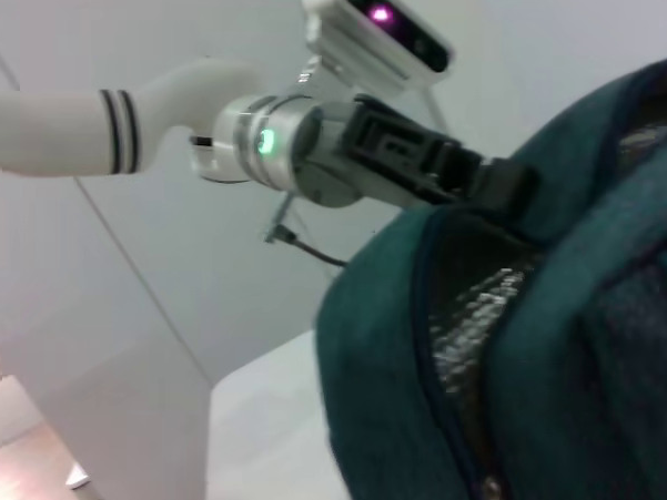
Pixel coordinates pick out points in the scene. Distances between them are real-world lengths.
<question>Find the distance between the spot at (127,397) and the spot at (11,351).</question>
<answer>Roughly 259 millimetres.</answer>
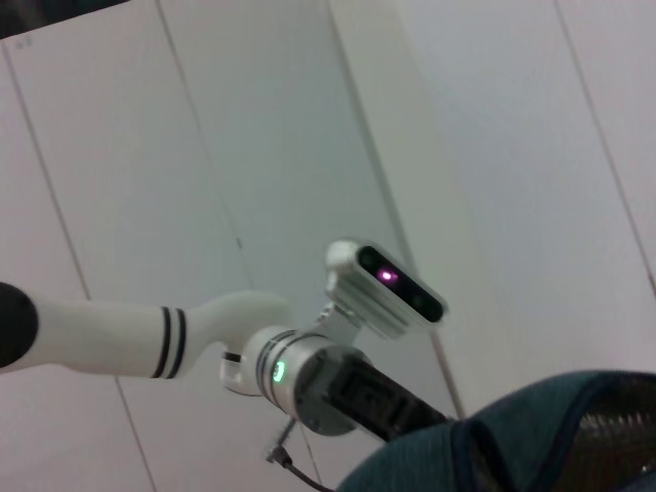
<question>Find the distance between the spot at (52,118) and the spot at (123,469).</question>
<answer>Roughly 800 millimetres.</answer>
